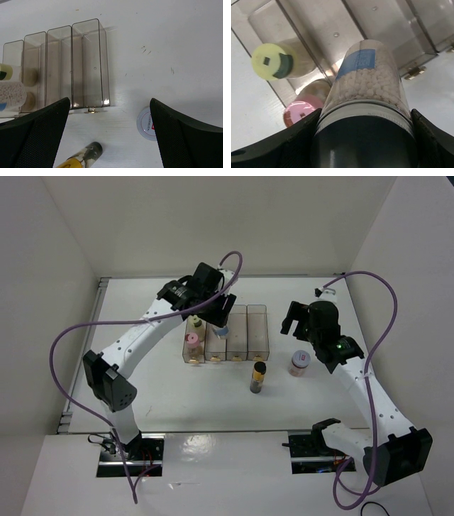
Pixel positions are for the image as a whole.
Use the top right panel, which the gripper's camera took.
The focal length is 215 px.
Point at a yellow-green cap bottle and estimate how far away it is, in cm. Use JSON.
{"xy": [270, 61], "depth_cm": 26.0}
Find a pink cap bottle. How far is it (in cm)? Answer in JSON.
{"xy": [301, 110], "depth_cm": 27.2}
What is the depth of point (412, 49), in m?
0.371
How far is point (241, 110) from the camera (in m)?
0.383
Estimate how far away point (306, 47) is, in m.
0.335
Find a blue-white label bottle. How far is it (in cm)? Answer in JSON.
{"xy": [364, 118], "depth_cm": 10.1}
